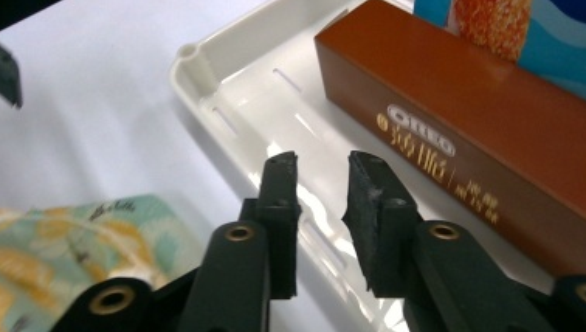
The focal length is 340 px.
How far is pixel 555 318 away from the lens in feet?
0.187

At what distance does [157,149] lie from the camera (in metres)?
0.246

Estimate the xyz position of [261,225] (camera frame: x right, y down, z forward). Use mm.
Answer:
(-7, 13, 75)

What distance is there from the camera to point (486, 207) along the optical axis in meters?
0.159

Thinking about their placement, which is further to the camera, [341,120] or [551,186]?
[341,120]

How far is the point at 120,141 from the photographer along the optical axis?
258 millimetres

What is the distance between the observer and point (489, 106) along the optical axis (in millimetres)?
145

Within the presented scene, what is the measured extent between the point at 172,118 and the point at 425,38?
0.605 ft

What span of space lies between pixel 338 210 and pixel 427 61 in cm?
9.1

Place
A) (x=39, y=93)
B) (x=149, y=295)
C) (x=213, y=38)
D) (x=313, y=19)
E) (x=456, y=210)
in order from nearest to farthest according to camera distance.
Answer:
(x=149, y=295), (x=456, y=210), (x=213, y=38), (x=313, y=19), (x=39, y=93)

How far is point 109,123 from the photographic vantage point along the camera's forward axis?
0.272m

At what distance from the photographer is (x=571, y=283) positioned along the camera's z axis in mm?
59

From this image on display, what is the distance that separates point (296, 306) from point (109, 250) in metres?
0.098

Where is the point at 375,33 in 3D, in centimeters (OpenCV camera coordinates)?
(4.5, -7.2, 18.3)

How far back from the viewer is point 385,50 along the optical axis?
175mm

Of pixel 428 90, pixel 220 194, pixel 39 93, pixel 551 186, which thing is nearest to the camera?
pixel 551 186

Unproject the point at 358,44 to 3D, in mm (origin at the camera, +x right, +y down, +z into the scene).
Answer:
(36, -66, 181)

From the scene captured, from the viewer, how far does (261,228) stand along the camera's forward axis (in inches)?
2.88

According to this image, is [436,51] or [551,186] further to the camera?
[436,51]

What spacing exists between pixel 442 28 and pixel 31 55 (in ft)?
1.262

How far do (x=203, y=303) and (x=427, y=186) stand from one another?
0.534 ft

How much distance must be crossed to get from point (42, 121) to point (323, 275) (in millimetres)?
270

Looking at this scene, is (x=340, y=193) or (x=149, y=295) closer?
(x=149, y=295)
